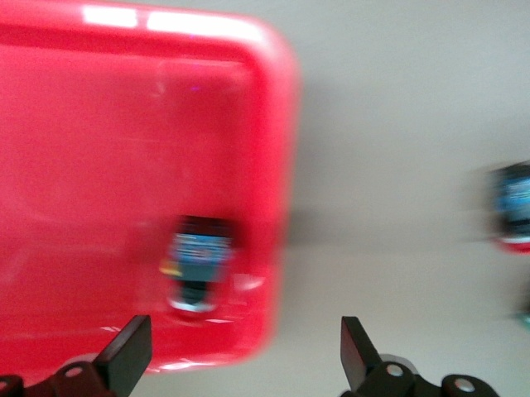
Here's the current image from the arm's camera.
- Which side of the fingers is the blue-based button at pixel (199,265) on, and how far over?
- 38 millimeters left
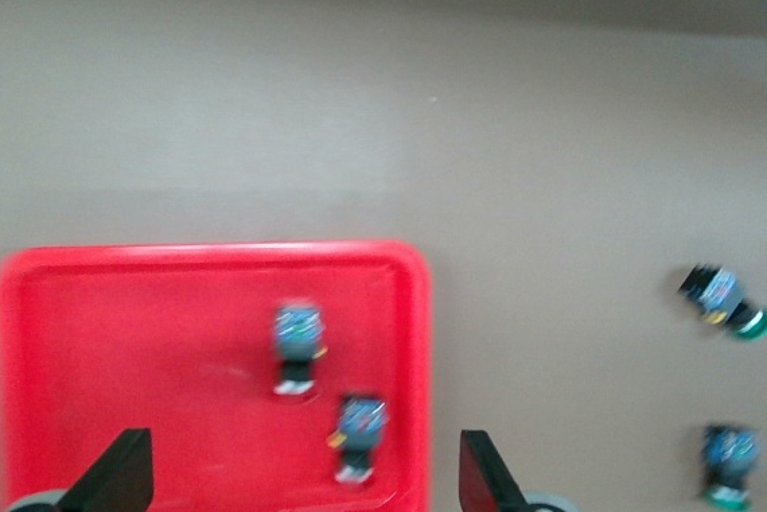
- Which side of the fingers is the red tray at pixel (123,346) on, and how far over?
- 164 millimeters left
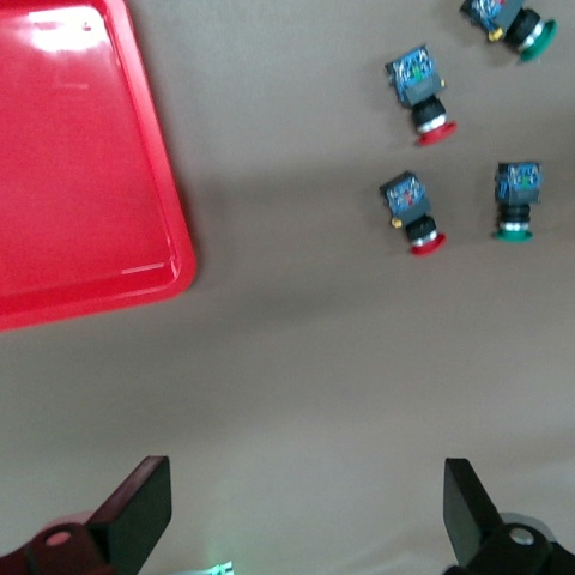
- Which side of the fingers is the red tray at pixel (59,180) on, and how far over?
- 228 millimeters left
